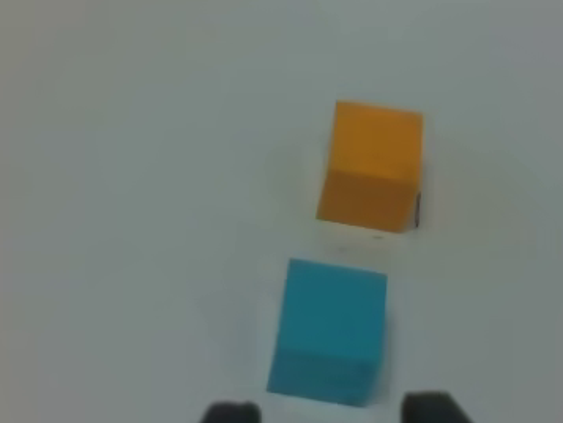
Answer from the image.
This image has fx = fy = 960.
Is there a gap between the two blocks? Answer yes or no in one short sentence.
Yes, the two blocks sit apart from each other.

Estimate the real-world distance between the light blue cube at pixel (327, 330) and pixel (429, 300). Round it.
Just about 7 cm.

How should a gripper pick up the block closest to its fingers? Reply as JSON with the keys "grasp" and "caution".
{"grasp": "Line the fingers up with two opposite side faces and close them evenly", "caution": "Avoid bumping the other block nearby"}

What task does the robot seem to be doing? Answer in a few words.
Probably picking up or stacking blocks.

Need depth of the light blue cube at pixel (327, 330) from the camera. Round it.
Approximately 36 cm.

